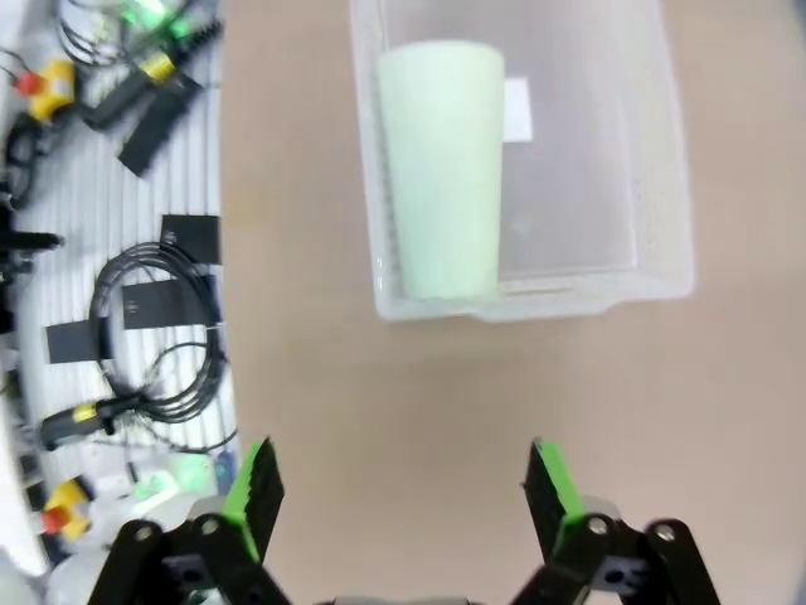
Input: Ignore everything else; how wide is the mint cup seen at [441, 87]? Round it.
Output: 7 centimetres.
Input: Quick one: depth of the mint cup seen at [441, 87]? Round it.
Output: 24 centimetres.
